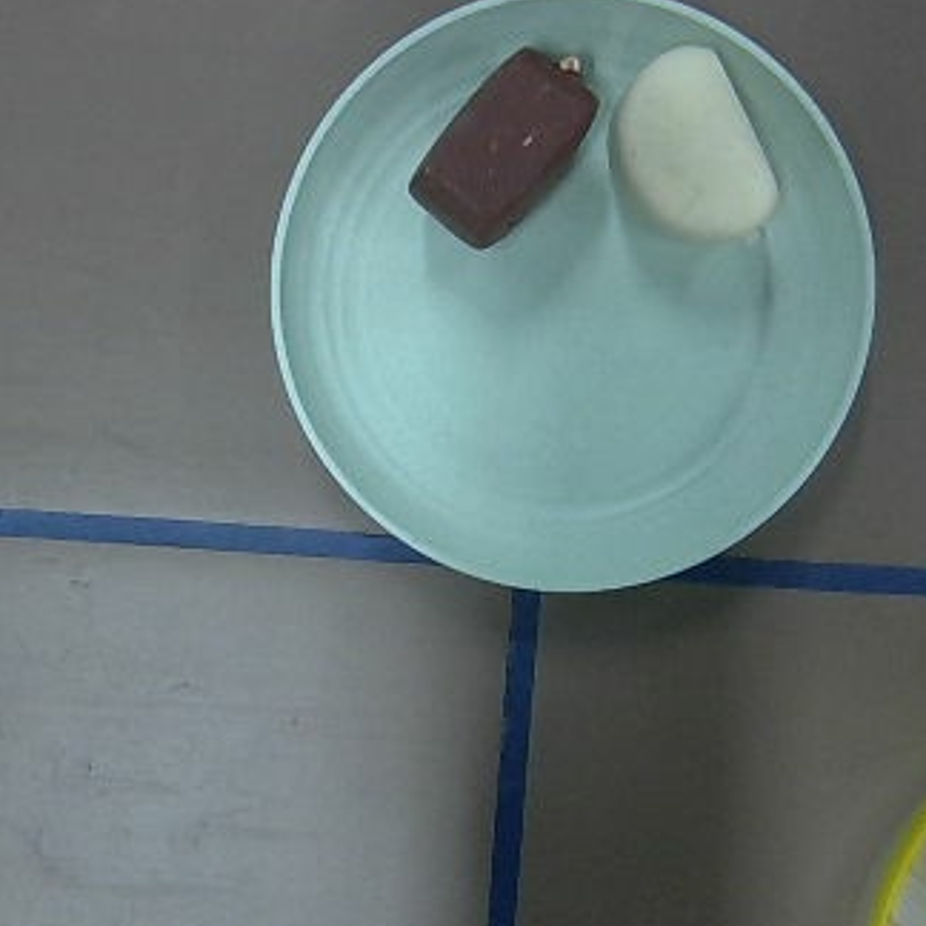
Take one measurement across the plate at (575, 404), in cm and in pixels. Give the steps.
Real size ~ 20.0 cm
Opposite edges: (272, 288), (873, 288)
Size in pixels = 873 - 272 = 601 px
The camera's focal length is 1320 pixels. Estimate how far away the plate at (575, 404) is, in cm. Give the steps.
Distance = focal length * real size / size in pixels = 1320 * 20.0 / 601 = 43.9 cm
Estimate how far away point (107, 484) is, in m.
0.473
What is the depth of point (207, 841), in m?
0.479
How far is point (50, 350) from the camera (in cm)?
47.1
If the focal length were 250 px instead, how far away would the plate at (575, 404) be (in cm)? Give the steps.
Distance = focal length * real size / size in pixels = 250 * 20.0 / 601 = 8.3 cm
